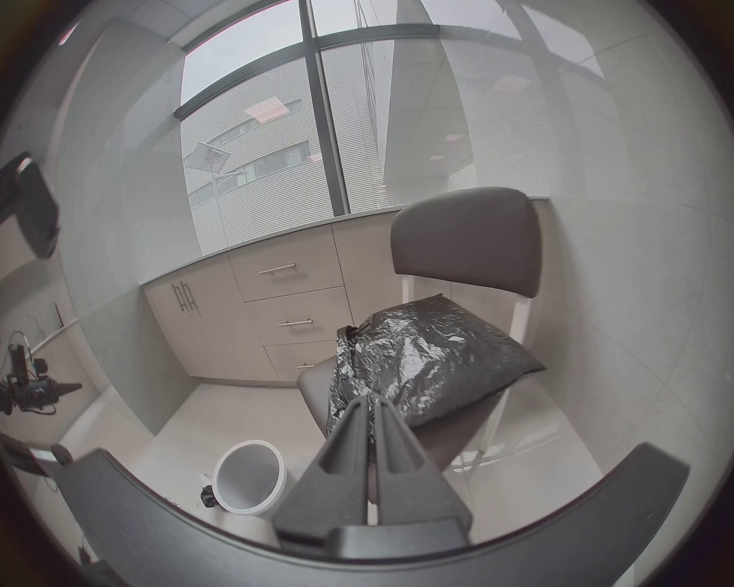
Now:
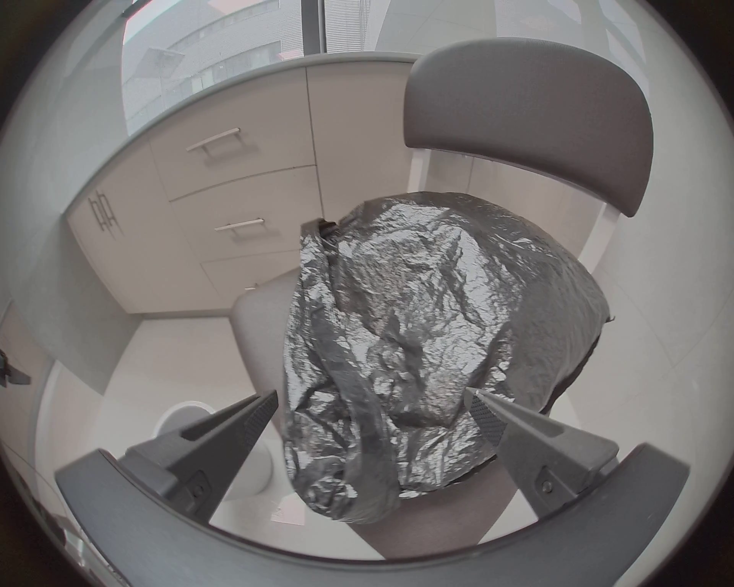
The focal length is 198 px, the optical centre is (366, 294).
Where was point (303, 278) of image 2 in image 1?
[338, 362]
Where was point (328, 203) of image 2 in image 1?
[355, 309]
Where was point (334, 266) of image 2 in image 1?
[354, 356]
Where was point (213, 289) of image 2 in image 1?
[271, 366]
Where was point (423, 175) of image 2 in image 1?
[411, 290]
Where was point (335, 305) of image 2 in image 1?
[353, 376]
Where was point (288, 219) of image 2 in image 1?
[328, 318]
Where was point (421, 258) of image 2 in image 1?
[390, 353]
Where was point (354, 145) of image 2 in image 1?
[367, 271]
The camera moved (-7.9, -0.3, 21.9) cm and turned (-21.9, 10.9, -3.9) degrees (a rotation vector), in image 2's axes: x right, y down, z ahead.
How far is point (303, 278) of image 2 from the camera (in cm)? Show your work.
Same point in image 1: (338, 362)
Lens distortion: small
Corrected for the turn = (338, 362) rotated by (21.9, -10.9, 3.9) degrees = (298, 282)
Disparity in x = 298 - 303 = -5 px, too small to triangulate
Estimated depth ~ 22.9 cm
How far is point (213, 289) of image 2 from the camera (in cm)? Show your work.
Same point in image 1: (271, 366)
Lens distortion: too large to triangulate
Estimated depth ~ 61.2 cm
